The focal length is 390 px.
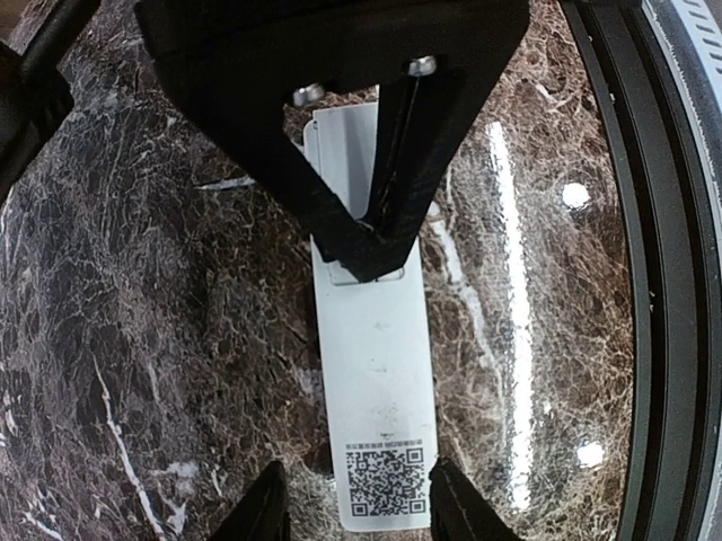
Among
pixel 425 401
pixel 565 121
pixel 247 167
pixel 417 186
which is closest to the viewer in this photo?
pixel 247 167

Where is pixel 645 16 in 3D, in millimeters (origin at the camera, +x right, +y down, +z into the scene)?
(165, -144, 140)

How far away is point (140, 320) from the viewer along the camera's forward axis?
154 millimetres

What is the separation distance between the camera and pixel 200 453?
0.145m

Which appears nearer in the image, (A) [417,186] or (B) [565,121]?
(A) [417,186]

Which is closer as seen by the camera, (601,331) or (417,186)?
(417,186)

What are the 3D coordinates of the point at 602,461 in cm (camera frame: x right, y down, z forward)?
(10.5, 7.9, 12.5)

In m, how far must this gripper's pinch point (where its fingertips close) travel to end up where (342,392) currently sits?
0.032

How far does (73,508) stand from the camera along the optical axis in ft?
0.491

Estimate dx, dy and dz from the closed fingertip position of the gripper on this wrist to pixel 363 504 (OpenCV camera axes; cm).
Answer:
(0.2, 2.4, 2.2)

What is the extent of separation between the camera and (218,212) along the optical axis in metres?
0.155

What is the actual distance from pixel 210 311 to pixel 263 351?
0.091 feet

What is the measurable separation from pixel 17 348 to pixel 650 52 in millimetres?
388

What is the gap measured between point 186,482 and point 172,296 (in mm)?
84

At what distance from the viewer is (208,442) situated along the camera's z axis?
14.5cm

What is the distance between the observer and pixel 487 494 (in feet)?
0.427

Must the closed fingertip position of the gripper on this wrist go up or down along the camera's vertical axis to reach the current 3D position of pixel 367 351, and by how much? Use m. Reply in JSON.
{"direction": "up", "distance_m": 0.029}

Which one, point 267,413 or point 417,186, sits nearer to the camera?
point 417,186

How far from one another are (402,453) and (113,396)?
134 mm

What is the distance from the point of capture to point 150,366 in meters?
0.151

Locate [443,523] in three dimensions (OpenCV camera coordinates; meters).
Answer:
(0.019, 0.051, 0.066)

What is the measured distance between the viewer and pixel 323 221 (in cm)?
8.6

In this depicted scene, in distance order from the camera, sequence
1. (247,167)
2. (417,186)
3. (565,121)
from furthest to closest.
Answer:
(565,121), (417,186), (247,167)

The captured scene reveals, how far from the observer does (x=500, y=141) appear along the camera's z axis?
14.4cm

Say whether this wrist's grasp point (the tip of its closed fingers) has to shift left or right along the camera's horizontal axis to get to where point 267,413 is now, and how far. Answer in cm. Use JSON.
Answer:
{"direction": "left", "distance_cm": 3.5}

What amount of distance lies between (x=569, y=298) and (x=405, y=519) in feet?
0.334

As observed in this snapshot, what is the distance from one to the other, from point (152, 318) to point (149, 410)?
0.042 meters
